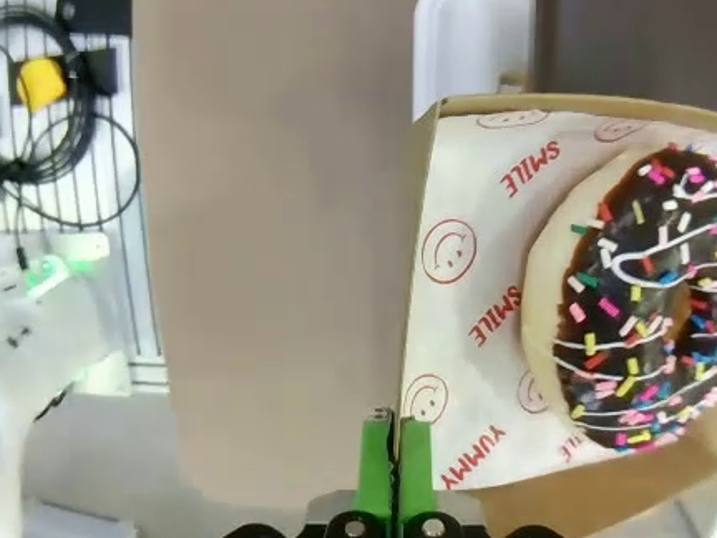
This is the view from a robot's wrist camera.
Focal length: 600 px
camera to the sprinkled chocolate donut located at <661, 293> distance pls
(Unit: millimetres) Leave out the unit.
139
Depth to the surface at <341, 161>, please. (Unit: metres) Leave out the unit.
0.538
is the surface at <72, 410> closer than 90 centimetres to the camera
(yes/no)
No
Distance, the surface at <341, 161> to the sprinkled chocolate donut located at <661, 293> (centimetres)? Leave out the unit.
42.2
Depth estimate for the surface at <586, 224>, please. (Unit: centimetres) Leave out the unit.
14.2
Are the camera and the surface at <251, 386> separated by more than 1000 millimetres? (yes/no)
No
